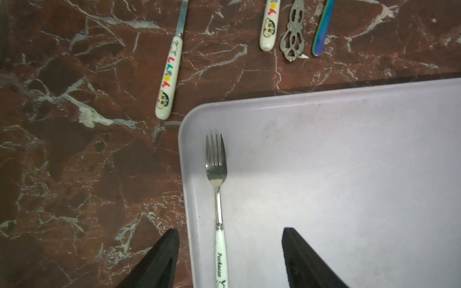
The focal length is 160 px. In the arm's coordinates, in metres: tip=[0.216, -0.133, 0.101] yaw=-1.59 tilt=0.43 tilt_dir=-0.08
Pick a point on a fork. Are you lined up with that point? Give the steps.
Fork: pixel (216, 174)
Where the gripper would land: (228, 187)
Error right in the image: about -0.012 m
Error up in the image: about 0.014 m
Image right, in the arm's axes = (cos(yaw), sin(yaw)) = (cos(-1.59), sin(-1.59)) = (-0.019, -1.000)
Image up, in the arm's axes = (-sin(yaw), cos(yaw)) = (1.000, -0.019)
Move = error right * image right + error up * image up = -0.012 * (-0.019, -1.000) + 0.014 * (1.000, -0.019) = (0.014, 0.012) m
Goal = tip + move = (0.216, -0.133) + (0.014, 0.012) = (0.230, -0.121) m
Length of the move = sqrt(0.014^2 + 0.012^2) = 0.018 m
Lined up (within 0.02 m)? 0.018 < 0.02, so yes
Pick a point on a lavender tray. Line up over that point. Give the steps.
Lavender tray: pixel (349, 162)
Where the gripper would land: (228, 187)
Error right in the image: about 0.137 m
Error up in the image: about 0.026 m
Image right, in the arm's axes = (cos(yaw), sin(yaw)) = (cos(-1.59), sin(-1.59)) = (-0.019, -1.000)
Image up, in the arm's axes = (-sin(yaw), cos(yaw)) = (1.000, -0.019)
Move = error right * image right + error up * image up = 0.137 * (-0.019, -1.000) + 0.026 * (1.000, -0.019) = (0.023, -0.137) m
Goal = tip + move = (0.216, -0.133) + (0.023, -0.137) = (0.239, -0.270) m
Length of the move = sqrt(0.023^2 + (-0.137)^2) = 0.139 m
Lined up before moving (within 0.02 m)? 0.139 >= 0.02, so no
